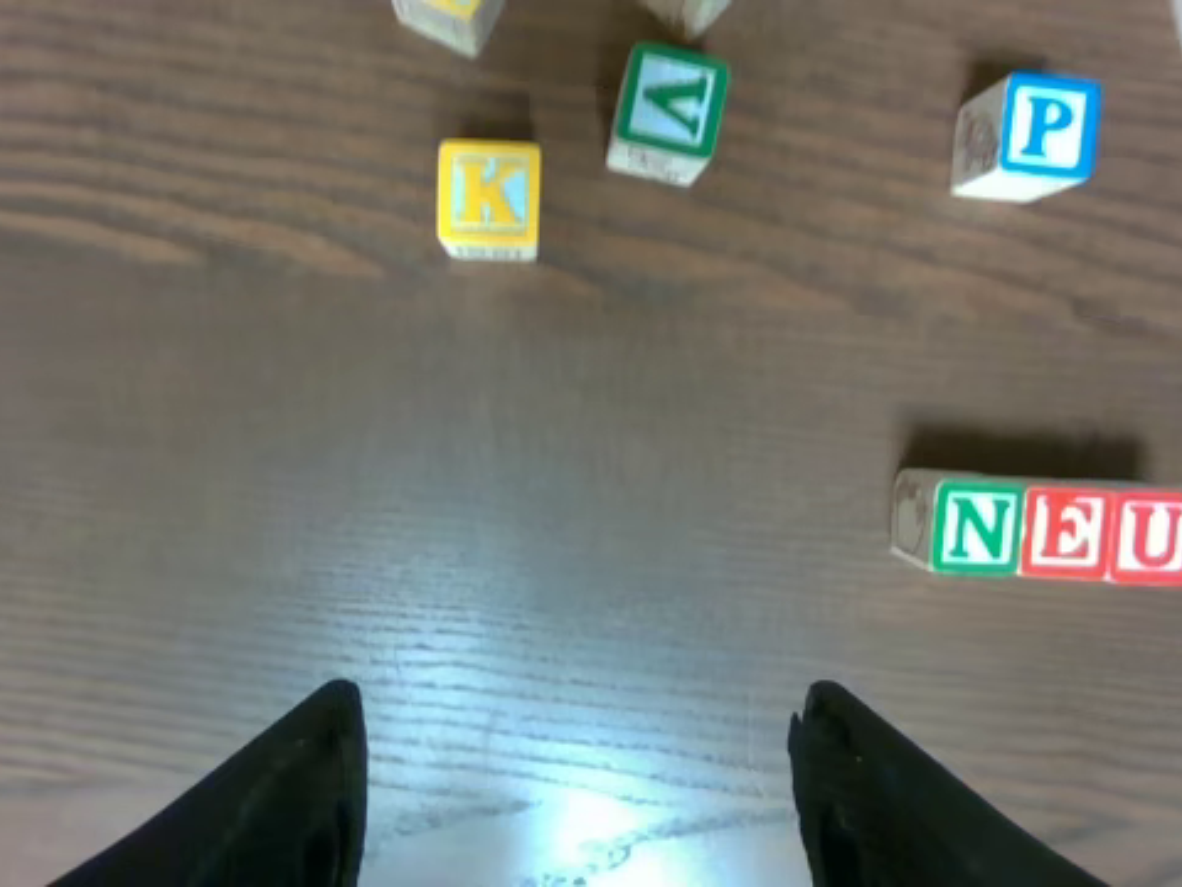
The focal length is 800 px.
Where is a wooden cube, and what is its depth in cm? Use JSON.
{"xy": [488, 171], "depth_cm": 23.8}
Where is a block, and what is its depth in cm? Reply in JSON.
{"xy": [1025, 149], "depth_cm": 24.6}
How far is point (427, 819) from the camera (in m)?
0.284
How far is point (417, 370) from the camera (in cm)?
27.1
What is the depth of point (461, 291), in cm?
27.0
